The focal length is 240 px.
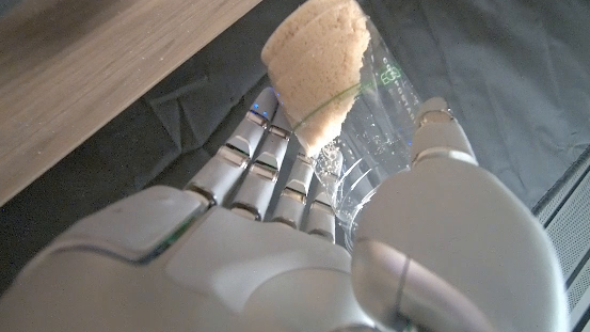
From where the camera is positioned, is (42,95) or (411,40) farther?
(411,40)

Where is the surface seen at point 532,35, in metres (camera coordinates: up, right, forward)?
(0.311, 0.616, 0.573)

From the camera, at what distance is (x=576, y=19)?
0.600 metres

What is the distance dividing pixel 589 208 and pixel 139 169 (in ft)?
6.635

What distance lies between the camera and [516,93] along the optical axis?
591 mm

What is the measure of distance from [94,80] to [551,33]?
0.973 m

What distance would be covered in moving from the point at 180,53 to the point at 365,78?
0.337 metres

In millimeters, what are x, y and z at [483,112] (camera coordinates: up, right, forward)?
(126, 485, 574)

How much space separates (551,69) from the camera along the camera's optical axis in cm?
60.5

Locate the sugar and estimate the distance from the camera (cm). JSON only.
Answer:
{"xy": [315, 65], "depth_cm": 10.0}

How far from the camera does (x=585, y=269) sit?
1058 mm

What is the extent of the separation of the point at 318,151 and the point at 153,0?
0.201 meters

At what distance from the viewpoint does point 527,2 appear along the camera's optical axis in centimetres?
55.4

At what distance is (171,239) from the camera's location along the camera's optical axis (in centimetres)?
6.5

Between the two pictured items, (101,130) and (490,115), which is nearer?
(101,130)

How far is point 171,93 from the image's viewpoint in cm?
41.1

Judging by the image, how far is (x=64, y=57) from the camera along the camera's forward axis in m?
0.192

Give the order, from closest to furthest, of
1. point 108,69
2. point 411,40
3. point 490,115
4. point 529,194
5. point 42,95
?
1. point 42,95
2. point 108,69
3. point 411,40
4. point 490,115
5. point 529,194
